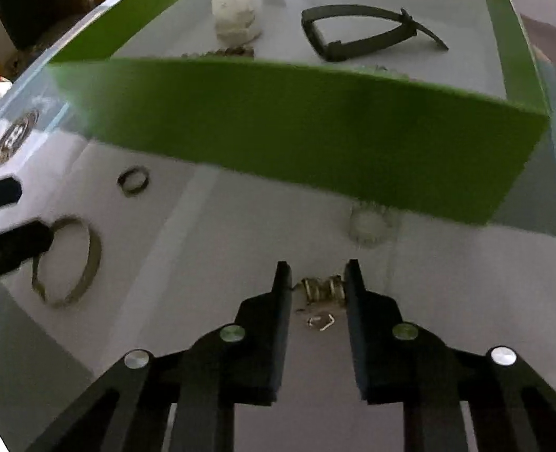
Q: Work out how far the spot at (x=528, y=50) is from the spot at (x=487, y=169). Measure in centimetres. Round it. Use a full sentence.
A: The straight-line distance between the spot at (x=528, y=50) and the spot at (x=487, y=169) is 6 centimetres.
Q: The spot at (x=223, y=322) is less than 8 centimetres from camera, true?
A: No.
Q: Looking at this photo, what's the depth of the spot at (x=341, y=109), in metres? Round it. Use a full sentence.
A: The spot at (x=341, y=109) lies at roughly 0.11 metres from the camera.
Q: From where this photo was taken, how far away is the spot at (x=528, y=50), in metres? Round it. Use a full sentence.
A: From the viewpoint of this photo, the spot at (x=528, y=50) is 0.09 metres away.
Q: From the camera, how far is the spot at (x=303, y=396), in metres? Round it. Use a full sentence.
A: From the viewpoint of this photo, the spot at (x=303, y=396) is 0.12 metres away.
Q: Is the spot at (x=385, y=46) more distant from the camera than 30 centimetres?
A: No.
